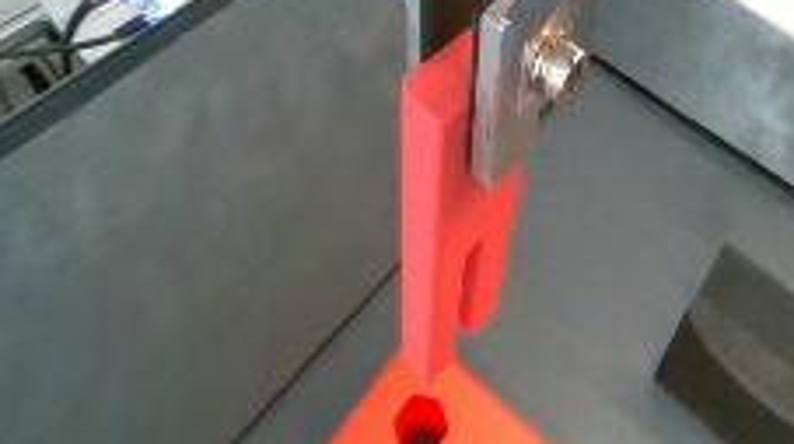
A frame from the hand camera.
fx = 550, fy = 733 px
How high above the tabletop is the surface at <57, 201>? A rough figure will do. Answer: It's 138 mm up.
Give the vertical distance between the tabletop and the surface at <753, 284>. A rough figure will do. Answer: It's 29 mm up.
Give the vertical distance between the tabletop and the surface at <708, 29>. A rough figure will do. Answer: Its height is 57 mm.
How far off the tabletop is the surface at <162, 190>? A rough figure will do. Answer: Its height is 115 mm.
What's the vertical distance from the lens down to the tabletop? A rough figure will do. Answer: The camera is at 400 mm.
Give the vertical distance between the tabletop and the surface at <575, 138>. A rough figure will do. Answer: Its height is 0 mm.
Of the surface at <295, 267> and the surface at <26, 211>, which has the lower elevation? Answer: It's the surface at <295, 267>.
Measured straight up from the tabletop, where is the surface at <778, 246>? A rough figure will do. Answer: Its height is 0 mm.
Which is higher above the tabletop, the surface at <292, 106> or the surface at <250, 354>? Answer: The surface at <292, 106> is higher.
